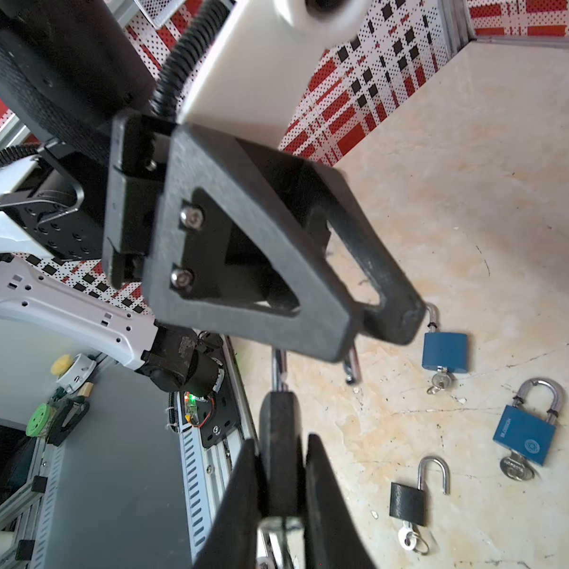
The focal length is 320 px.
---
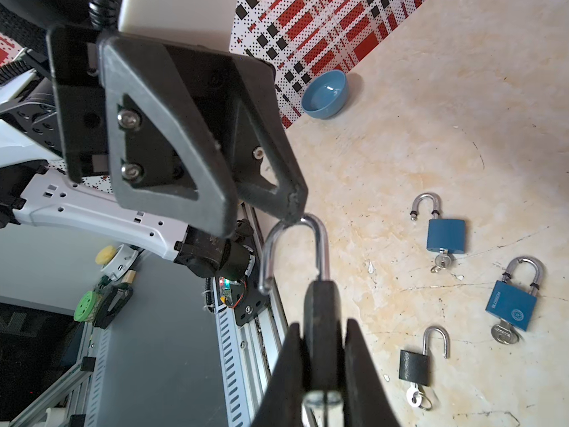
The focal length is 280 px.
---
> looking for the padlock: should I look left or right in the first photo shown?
right
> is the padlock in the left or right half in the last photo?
right
